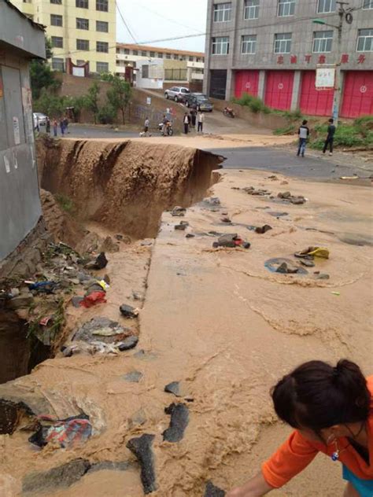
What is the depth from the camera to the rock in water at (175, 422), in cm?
316.8
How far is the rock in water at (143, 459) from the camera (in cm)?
282.2
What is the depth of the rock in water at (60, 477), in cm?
267.2
